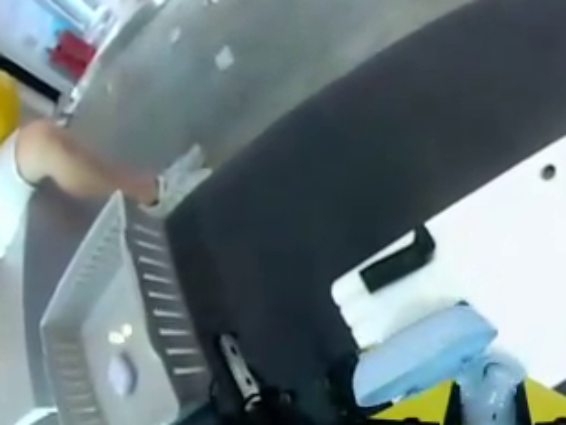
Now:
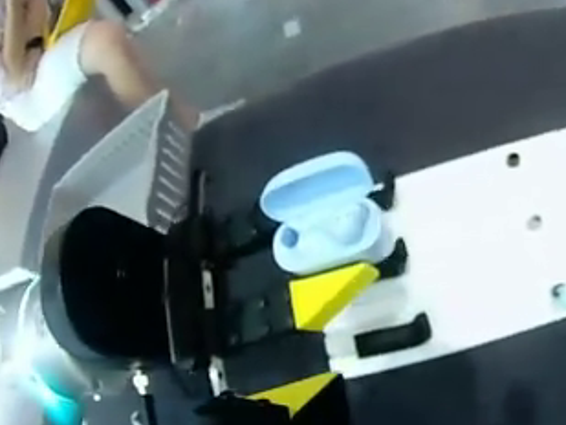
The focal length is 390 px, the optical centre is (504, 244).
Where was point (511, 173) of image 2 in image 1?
[550, 186]
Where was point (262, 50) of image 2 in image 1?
[201, 88]
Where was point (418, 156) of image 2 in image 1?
[441, 191]
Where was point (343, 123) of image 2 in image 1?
[340, 168]
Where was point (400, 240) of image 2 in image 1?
[462, 301]
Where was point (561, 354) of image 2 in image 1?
out of view
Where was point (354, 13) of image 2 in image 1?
[284, 25]
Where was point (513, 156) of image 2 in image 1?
[548, 168]
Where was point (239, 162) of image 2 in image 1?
[230, 246]
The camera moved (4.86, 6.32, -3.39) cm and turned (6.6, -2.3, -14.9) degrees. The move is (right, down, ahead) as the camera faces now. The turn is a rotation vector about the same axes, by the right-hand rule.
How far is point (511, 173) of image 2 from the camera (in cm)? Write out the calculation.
In image 1: (550, 186)
Lens distortion: small
With the camera's turn undone = (550, 186) rotated by (-6.6, 2.3, 14.9) degrees = (573, 246)
Disparity in y = 246 - 173 = 73 px
Pixels from centre = 246 - 244 = 2 px
Depth = (focal length * move down - pixels from centre * move ahead) / disparity = (390 * 6.32 - 2 * (-3.39)) / 73 = (2464.8 - (-6.78)) / 73 = 2471.58 / 73 = 33.9 cm
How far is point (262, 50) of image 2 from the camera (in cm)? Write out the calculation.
In image 1: (201, 88)
Lens distortion: too large to triangulate
Depth by eye ~ 137.0 cm
